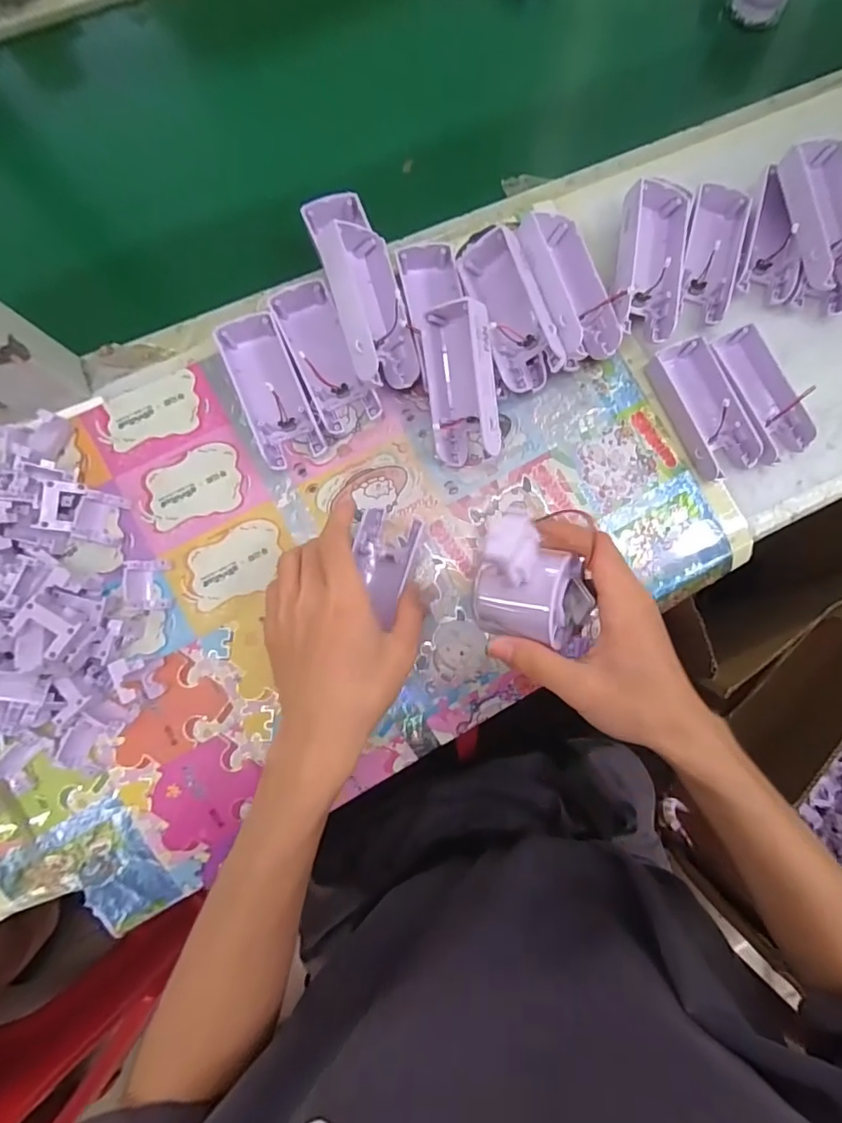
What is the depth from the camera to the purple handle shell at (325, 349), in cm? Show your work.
Opposite edges: (289, 286), (357, 427)
Actual size parallel to the image plane ≈ 11.8 cm
Size in pixels = sqrt((357 - 289)^2 + (427 - 286)^2) = 157 px
Focal length ≈ 530 px
Distance from the camera = focal length * actual size / size in pixels = 530 * 11.8 / 157 = 39.8 cm
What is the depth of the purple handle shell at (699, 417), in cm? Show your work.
Opposite edges: (679, 343), (747, 468)
Actual size parallel to the image plane ≈ 11.2 cm
Size in pixels = sqrt((747 - 679)^2 + (468 - 343)^2) = 142 px
Distance from the camera = focal length * actual size / size in pixels = 530 * 11.2 / 142 = 41.8 cm
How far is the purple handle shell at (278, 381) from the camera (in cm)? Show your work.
Opposite edges: (226, 323), (289, 467)
Actual size parallel to the image plane ≈ 11.5 cm
Size in pixels = sqrt((289 - 226)^2 + (467 - 323)^2) = 157 px
Distance from the camera = focal length * actual size / size in pixels = 530 * 11.5 / 157 = 38.8 cm
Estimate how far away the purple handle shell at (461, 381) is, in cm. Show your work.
Opposite edges: (451, 300), (470, 463)
Actual size parallel to the image plane ≈ 11.9 cm
Size in pixels = sqrt((470 - 451)^2 + (463 - 300)^2) = 164 px
Distance from the camera = focal length * actual size / size in pixels = 530 * 11.9 / 164 = 38.5 cm
